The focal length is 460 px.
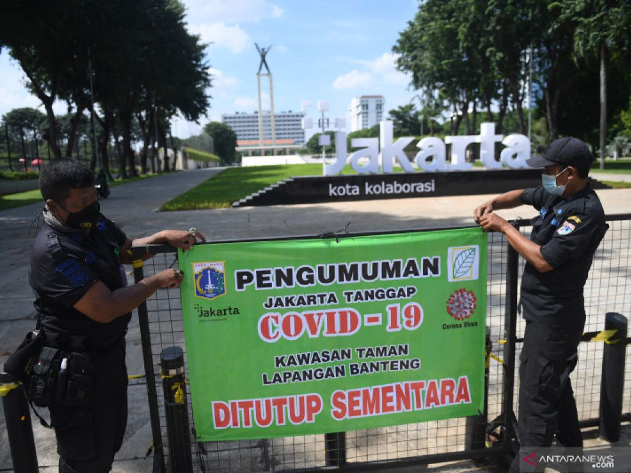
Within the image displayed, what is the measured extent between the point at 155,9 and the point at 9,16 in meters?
19.1

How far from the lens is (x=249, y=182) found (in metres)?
27.0

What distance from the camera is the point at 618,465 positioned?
100 inches

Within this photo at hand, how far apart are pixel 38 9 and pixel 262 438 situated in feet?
73.0

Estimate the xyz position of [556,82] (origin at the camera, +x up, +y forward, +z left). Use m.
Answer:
(12.12, 36.14, -18.99)

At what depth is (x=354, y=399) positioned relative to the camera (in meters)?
2.72

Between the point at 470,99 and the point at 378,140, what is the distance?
1147 inches

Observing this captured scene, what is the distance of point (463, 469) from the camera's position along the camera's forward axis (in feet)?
9.53

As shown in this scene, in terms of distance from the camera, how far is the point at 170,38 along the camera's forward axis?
3815 cm

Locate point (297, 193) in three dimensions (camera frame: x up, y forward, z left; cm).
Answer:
(168, 1791, 70)

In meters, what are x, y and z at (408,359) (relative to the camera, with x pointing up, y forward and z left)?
(-0.73, 2.72, -0.55)

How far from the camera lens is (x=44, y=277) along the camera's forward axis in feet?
6.62

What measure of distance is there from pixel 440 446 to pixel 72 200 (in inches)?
109

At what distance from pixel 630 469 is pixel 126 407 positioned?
2769 millimetres

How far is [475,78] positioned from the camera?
39.6 m

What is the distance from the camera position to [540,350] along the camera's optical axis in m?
2.52

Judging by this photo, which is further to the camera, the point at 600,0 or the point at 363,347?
the point at 600,0

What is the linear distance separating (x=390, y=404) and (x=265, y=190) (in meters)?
15.4

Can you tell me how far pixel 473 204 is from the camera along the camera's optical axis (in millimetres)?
15520

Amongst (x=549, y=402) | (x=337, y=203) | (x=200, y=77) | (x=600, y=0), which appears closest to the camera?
(x=549, y=402)

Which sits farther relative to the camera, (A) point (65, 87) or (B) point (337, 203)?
(A) point (65, 87)

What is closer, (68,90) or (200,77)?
(68,90)

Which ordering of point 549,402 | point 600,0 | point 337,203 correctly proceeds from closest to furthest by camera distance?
point 549,402 < point 337,203 < point 600,0
